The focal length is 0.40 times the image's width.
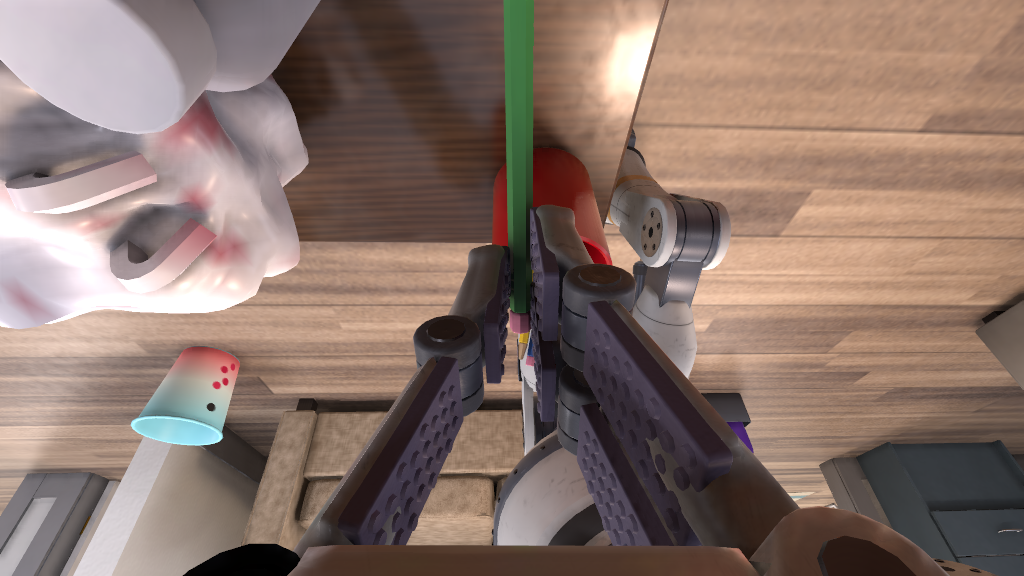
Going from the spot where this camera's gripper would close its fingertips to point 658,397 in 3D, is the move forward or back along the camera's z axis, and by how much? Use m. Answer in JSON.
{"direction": "back", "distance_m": 0.072}

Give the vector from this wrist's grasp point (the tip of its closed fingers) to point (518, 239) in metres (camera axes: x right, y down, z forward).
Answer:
(-0.001, -0.017, 0.006)

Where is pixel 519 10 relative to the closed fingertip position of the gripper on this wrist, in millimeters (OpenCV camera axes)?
(-1, -74, -18)

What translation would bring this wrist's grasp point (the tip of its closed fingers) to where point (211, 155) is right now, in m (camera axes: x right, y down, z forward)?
(-0.156, -0.069, 0.088)

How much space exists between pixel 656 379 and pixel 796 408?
8.036ft

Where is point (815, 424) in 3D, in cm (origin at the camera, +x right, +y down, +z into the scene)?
(156.7, 70.5, 221.5)

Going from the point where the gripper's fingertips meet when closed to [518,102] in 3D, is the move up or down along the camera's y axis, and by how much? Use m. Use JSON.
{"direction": "up", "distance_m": 0.054}

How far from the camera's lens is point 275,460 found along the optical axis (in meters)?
1.594

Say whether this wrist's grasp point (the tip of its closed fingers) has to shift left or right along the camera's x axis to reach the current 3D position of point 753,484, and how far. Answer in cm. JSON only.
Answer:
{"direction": "right", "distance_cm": 2.6}

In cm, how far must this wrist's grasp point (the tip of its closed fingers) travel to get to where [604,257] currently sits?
20.1

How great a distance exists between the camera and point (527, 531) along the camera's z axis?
44.3cm

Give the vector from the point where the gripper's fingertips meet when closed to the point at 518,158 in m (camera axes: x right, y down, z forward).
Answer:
(-0.001, -0.040, -0.003)

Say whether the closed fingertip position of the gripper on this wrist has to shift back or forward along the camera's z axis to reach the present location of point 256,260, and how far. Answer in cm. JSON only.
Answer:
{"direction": "forward", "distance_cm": 13.4}

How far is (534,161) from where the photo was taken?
354mm

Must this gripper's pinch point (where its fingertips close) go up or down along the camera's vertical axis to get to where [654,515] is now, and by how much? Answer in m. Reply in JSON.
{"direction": "down", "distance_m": 0.036}

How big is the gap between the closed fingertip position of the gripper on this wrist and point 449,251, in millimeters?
1015

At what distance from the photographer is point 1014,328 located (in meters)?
1.354

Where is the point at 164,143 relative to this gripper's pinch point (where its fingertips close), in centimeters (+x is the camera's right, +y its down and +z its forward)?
(-17.1, -7.2, 7.8)

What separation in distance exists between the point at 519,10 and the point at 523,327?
3.69 inches
